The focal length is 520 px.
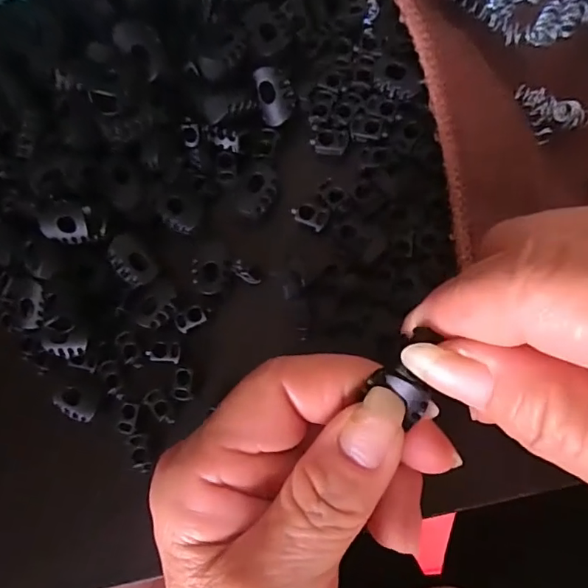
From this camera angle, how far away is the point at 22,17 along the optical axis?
222mm

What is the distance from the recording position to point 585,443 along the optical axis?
0.104 m

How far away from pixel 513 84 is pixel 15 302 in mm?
217

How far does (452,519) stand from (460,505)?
0.916 ft

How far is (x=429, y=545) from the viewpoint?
419 millimetres

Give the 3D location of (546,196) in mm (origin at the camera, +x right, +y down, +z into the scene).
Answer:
(92, -34, 196)

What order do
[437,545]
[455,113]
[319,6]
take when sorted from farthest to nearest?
[437,545] → [319,6] → [455,113]

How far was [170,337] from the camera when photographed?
21.1cm

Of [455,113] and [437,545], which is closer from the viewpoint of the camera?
[455,113]

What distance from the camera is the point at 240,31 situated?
0.220 metres

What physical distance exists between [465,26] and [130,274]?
16.3 cm

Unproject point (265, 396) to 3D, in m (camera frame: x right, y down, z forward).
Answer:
(-0.008, 0.029, 0.139)

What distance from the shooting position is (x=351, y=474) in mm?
126

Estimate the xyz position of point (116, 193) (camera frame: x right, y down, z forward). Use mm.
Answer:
(-71, -39, 212)

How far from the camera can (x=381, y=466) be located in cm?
12.9

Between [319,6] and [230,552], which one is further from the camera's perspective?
[319,6]

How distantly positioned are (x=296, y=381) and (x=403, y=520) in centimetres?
5.5

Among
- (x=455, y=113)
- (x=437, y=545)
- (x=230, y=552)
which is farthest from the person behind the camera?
(x=437, y=545)

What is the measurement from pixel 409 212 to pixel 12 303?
6.61 inches

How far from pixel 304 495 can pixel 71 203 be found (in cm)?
14.9

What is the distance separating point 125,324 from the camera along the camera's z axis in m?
0.215

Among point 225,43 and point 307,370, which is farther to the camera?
point 225,43

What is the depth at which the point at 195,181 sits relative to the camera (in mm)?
222
